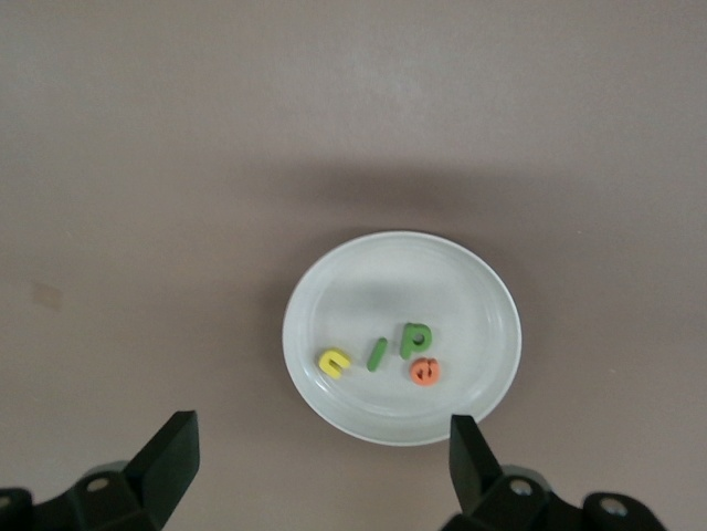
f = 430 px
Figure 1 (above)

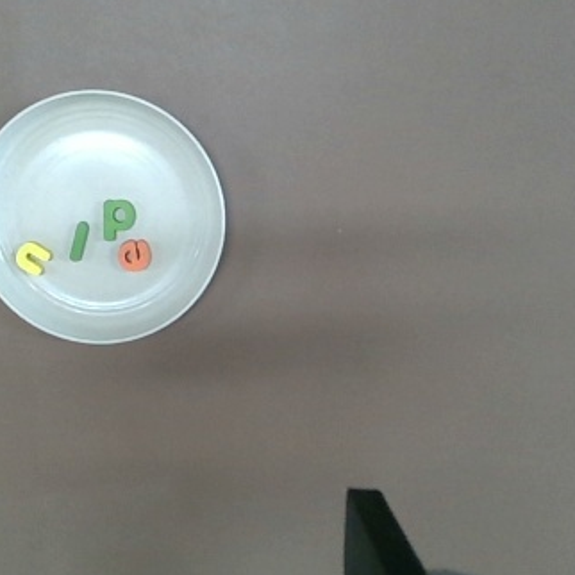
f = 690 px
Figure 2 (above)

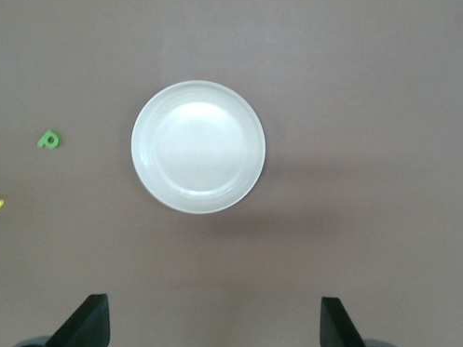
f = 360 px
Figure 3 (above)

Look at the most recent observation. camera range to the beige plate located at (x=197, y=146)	555 millimetres
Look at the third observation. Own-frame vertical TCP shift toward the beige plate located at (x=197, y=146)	Up
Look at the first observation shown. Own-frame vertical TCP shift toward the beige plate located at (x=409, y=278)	Up
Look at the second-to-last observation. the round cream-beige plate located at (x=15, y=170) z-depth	547 millimetres
